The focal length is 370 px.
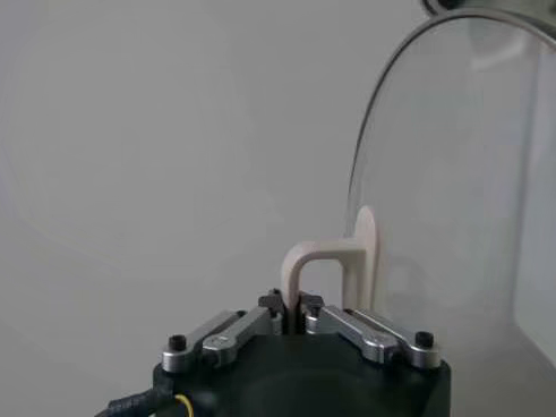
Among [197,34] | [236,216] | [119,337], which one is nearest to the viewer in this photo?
[197,34]

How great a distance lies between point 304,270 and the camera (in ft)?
2.199

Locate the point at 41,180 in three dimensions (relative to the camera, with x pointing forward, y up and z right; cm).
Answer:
(67.3, 5.1, -43.8)

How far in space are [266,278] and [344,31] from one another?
42.8 cm

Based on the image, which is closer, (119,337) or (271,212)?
(271,212)

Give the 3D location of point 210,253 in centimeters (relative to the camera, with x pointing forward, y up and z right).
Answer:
(67.9, -8.2, -12.5)

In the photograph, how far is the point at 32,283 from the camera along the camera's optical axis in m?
0.728

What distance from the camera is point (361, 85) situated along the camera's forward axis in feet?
1.898

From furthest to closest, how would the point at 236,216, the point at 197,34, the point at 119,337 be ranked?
the point at 119,337, the point at 236,216, the point at 197,34

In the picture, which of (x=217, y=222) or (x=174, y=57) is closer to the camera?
(x=174, y=57)

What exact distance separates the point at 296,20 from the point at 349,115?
163 millimetres

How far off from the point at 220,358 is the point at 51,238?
2.249ft

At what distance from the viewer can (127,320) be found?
731 millimetres

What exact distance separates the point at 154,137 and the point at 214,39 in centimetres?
18.9

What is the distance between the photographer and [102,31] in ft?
1.950

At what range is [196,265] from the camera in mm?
688

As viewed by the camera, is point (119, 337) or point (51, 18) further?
point (119, 337)

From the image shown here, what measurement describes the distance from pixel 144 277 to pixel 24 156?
308 millimetres

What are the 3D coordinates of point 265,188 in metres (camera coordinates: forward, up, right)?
(0.637, 0.033, -0.022)

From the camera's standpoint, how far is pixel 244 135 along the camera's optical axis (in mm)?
617

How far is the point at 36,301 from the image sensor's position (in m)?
0.738

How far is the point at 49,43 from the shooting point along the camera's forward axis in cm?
60.7

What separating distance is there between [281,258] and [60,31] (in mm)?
531
